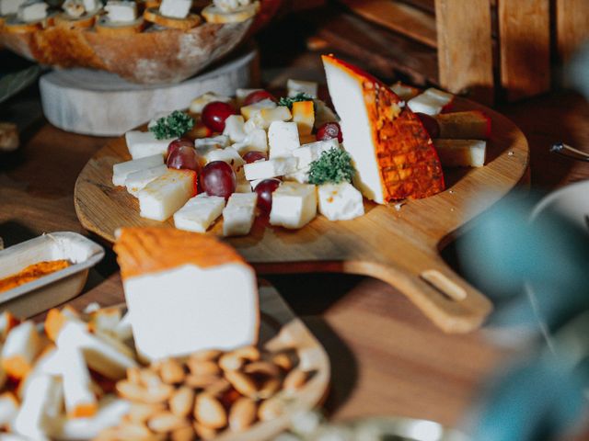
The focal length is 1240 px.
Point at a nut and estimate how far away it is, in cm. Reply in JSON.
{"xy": [167, 423], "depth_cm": 67.9}
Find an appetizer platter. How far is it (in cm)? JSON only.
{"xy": [321, 181], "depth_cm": 86.6}
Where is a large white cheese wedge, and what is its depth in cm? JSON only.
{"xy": [186, 292], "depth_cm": 71.3}
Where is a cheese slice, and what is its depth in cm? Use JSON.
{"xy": [382, 137], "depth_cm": 85.0}
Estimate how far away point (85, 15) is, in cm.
104.8
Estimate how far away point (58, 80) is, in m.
1.110
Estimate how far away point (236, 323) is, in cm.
72.8
